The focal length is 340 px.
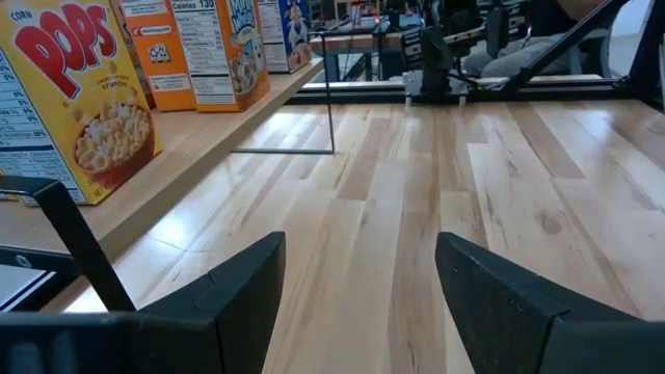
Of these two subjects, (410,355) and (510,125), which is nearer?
(410,355)

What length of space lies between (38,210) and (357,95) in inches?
25.58

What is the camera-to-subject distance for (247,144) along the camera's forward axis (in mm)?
611

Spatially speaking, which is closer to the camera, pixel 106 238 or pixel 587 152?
pixel 106 238

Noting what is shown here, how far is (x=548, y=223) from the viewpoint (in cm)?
35.0

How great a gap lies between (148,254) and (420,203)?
31.6cm

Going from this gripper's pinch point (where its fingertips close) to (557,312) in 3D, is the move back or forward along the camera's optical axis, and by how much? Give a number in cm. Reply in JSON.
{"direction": "back", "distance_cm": 5.1}

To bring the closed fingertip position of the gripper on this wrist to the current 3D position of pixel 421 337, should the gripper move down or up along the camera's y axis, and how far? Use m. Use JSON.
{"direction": "down", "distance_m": 0.093}

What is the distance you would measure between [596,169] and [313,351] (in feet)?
1.386

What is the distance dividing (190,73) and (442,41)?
37.9 cm

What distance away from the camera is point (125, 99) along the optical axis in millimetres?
194

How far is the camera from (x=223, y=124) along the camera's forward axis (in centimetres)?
26.5

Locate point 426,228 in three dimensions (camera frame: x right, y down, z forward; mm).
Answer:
(99, 41, 364)

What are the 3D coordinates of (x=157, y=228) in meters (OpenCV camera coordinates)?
(-0.218, 0.047, 0.411)

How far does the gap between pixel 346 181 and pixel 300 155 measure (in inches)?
4.69

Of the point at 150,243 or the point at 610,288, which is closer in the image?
the point at 610,288

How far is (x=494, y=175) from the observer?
44.3cm

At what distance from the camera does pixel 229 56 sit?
0.861 ft

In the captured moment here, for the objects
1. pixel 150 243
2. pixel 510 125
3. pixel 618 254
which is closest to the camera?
pixel 618 254

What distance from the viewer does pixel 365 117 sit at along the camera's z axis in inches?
26.38

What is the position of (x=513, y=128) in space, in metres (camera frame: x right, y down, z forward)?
(0.302, -0.104, 0.563)

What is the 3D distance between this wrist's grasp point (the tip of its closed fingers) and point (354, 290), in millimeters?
203

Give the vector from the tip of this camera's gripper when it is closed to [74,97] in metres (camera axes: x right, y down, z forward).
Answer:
(-0.136, -0.064, 0.051)

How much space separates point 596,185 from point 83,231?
495mm

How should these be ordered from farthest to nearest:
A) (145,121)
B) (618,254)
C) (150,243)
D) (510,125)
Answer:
(510,125), (150,243), (618,254), (145,121)

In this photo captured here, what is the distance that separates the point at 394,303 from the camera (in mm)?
283

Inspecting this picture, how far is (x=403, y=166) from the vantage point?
486mm
